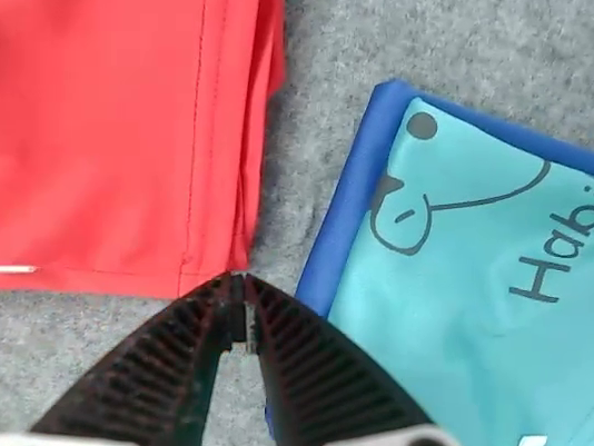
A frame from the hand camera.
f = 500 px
- depth to the red shirt at pixel 81,117: 17.7 cm.
- the red shirt at pixel 81,117 → the spot at pixel 101,257 length: 5.1 cm.
- measured depth of the blue shirt at pixel 343,210: 20.4 cm.
- farther item, the spot at pixel 101,257 vs the spot at pixel 592,429: The spot at pixel 592,429.
- the spot at pixel 493,180 observed depth: 19.2 cm.
- Euclidean distance the blue shirt at pixel 343,210 to the spot at pixel 357,15: 7.6 cm.
